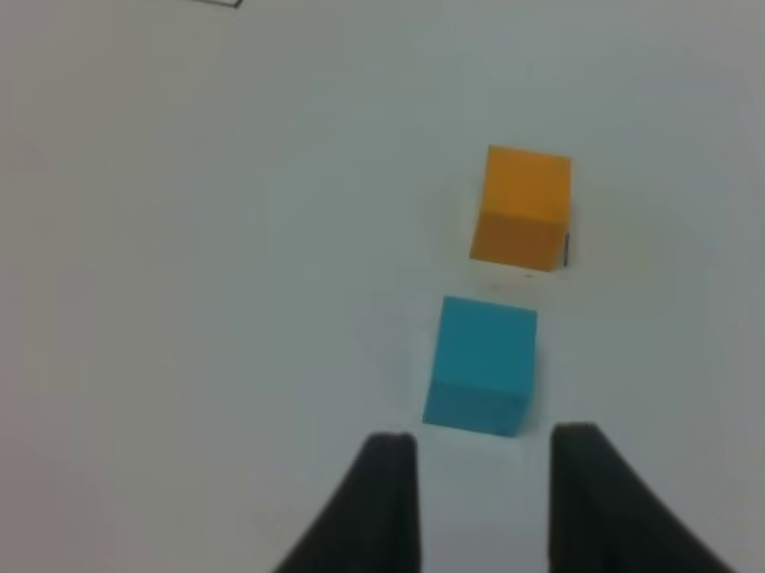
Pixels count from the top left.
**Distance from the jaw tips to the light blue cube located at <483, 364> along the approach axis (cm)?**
21.5

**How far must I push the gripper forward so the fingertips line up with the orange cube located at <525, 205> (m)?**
0.285

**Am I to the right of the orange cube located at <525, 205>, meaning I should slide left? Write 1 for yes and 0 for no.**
0

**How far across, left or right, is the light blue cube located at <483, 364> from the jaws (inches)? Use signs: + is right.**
+0.8

